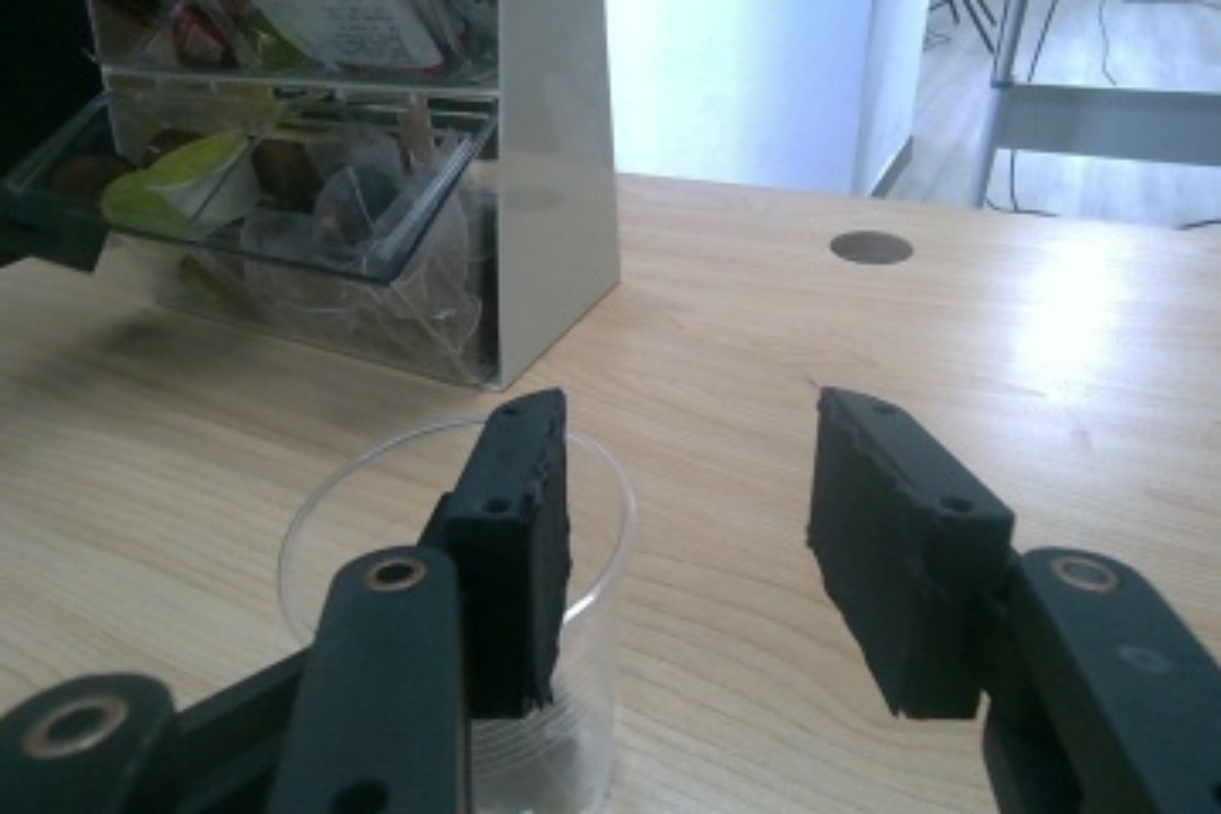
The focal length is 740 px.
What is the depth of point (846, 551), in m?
0.093
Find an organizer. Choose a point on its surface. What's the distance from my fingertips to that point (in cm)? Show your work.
Where the fingertips would meet: pixel (687, 449), depth ≈ 11.2 cm
Organizer: pixel (378, 195), depth ≈ 33.2 cm
Ahead = object depth - fingertip depth = 33.2 - 11.2 = 22.0 cm
Right of the fingertips ≈ -12.2 cm
Down from the fingertips ≈ -10.2 cm
Distance = √(ahead² + right² + down²) = √(22.0² + (-12.2)² + (-10.2)²) = 27.1 cm
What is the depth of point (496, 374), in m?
0.351
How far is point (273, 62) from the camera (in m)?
0.344
